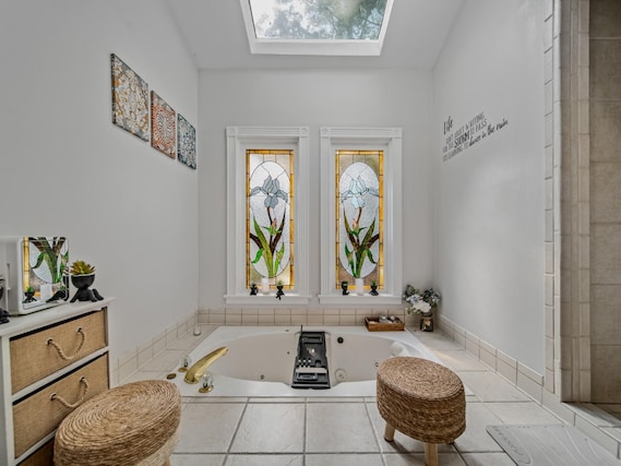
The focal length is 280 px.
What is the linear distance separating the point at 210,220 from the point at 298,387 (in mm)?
1490

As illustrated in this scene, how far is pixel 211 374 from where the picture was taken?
152 cm

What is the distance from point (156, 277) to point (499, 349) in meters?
2.05

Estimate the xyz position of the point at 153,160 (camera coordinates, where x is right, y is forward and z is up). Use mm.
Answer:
(-960, 1727, 442)

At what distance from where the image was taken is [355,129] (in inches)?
90.7

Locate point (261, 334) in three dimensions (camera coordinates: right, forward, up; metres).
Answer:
(-0.37, 2.15, -0.78)

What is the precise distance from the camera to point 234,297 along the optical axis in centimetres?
232

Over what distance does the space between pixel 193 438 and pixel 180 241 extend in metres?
1.31

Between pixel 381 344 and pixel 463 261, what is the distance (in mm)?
849

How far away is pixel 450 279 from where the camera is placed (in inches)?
80.9

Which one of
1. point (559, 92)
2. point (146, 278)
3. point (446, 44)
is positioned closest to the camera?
point (559, 92)

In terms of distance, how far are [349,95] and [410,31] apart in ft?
1.99

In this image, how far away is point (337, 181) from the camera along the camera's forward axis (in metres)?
2.43

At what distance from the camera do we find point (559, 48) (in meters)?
1.13

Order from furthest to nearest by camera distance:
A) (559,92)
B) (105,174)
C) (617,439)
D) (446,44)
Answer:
(446,44), (105,174), (559,92), (617,439)

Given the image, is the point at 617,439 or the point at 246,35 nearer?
the point at 617,439

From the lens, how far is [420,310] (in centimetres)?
217

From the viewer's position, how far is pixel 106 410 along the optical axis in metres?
0.85

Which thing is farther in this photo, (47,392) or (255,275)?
(255,275)

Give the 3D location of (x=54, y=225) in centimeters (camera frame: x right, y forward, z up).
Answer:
(-100, 111, 3)

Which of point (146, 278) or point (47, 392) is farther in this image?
point (146, 278)

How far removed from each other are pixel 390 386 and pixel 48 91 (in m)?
1.72

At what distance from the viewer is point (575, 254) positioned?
44.4 inches
